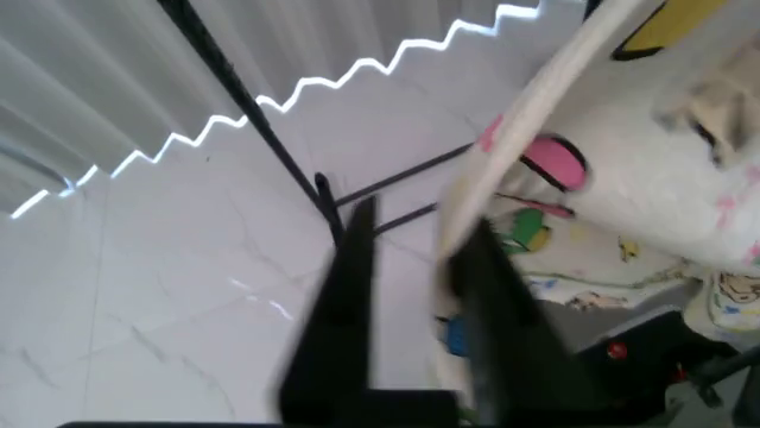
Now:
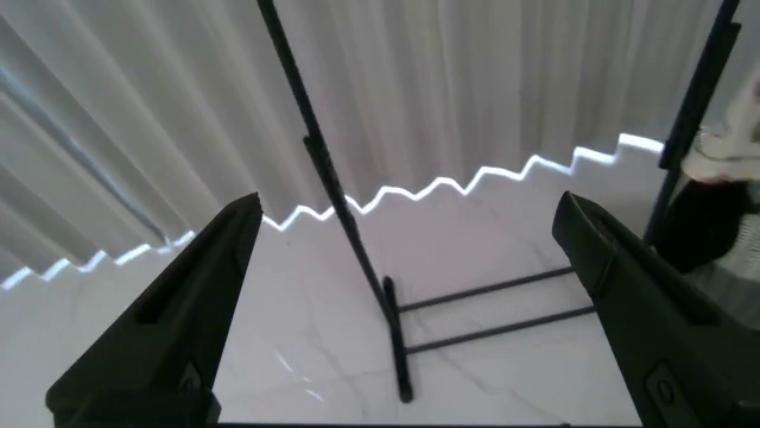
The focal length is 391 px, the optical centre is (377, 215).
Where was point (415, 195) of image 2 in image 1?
[335, 83]
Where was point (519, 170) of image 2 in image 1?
[442, 39]
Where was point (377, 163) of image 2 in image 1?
[288, 53]
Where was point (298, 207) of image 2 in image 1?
[211, 117]
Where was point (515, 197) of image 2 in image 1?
[441, 69]
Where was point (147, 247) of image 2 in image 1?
[46, 193]
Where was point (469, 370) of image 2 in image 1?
[413, 247]
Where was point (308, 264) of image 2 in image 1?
[233, 176]
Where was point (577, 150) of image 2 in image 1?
[500, 8]
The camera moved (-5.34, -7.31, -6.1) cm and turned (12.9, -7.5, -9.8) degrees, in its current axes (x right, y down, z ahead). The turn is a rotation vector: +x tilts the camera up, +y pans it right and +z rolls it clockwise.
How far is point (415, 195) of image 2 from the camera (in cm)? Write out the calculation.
Same point in image 1: (335, 83)
Lens distortion: small
With the camera's turn undone = (335, 83) rotated by (-12.9, 7.5, 9.8) degrees = (402, 175)
Disparity in y = 175 − 195 = -20 px
Pixels from centre = 175 − 215 = -40 px
Depth = (focal length × move down − pixels from centre × move ahead) ÷ disparity = (391 × (-7.31) − (-40) × (-6.1)) ÷ (-20) = (-2858.21 − 244) ÷ (-20) = -3102.21 ÷ (-20) = 155.1 cm
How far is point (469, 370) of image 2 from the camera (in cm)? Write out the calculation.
Same point in image 1: (413, 247)
Lens distortion: small
With the camera's turn undone = (413, 247) rotated by (-12.9, 7.5, 9.8) degrees = (454, 351)
Disparity in y = 351 − 370 = -19 px
Pixels from centre = 351 − 215 = 136 px
Depth = (focal length × move down − pixels from centre × move ahead) ÷ disparity = (391 × (-7.31) − 136 × (-6.1)) ÷ (-19) = (-2858.21 − (-829.6)) ÷ (-19) = -2028.61 ÷ (-19) = 106.8 cm
